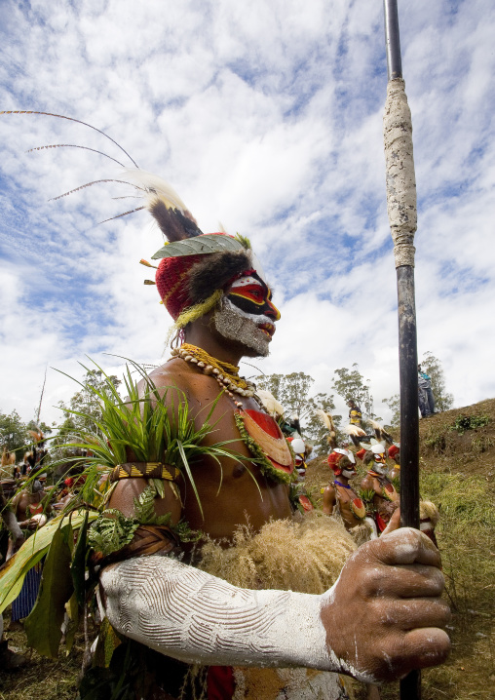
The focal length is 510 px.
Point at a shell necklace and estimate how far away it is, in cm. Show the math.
Position in the image: (216, 370)
Opposite edges: (180, 346), (253, 395)
Size in pixels = √((253 − 180)² + (395 − 346)²) = 88 px
True size ≈ 15.1 cm
Depth = focal length × true size / size in pixels = 510 × 15.1 / 88 = 87.5 cm
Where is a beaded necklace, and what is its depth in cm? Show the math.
Position in the image: (248, 418)
Opposite edges: (188, 343), (293, 480)
Size in pixels = √((293 − 188)² + (480 − 343)²) = 173 px
True size ≈ 28.1 cm
Depth = focal length × true size / size in pixels = 510 × 28.1 / 173 = 82.8 cm
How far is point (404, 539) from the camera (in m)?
0.431
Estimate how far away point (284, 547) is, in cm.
65.0
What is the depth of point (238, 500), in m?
0.728
